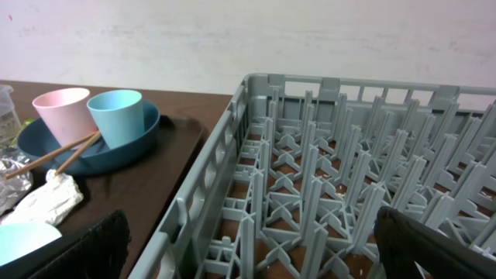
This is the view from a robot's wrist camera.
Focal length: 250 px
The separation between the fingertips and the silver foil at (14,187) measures 371 millimetres.
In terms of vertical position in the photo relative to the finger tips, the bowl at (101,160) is further up.
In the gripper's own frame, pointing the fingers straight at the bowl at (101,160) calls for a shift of 197 millimetres left and 96 millimetres down.
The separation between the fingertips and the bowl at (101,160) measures 312 millimetres.
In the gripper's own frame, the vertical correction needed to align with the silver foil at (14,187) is 117 millimetres down.
